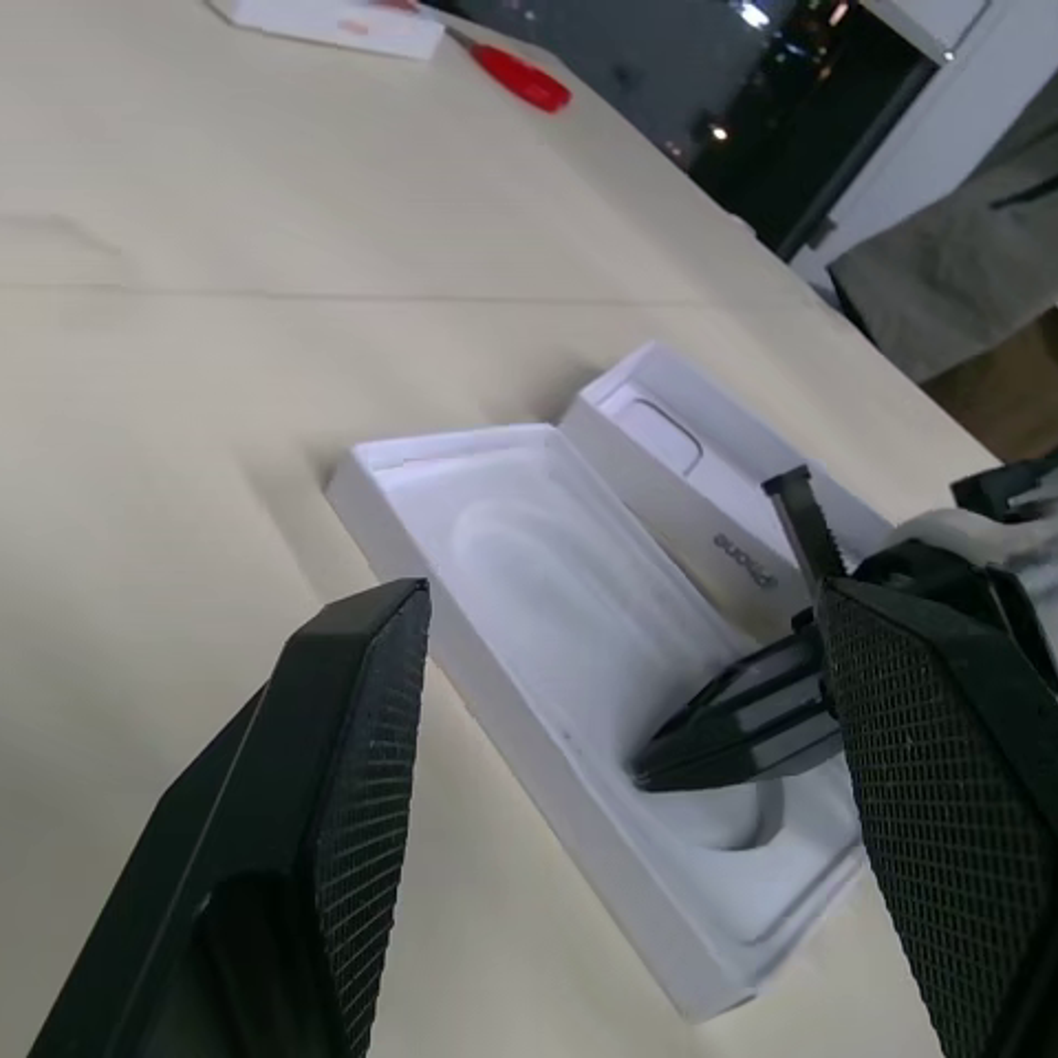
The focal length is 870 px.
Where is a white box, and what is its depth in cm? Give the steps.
Location: (576, 638)
Edges: (447, 435), (796, 938)
Size in the image = sqrt((796 - 447)^2 + (938 - 435)^2) = 612 px
True size ≈ 18.1 cm
Depth = focal length * true size / size in the image = 870 * 18.1 / 612 = 25.7 cm
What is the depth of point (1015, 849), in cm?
6.2
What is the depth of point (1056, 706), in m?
0.068
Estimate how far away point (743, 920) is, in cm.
22.3
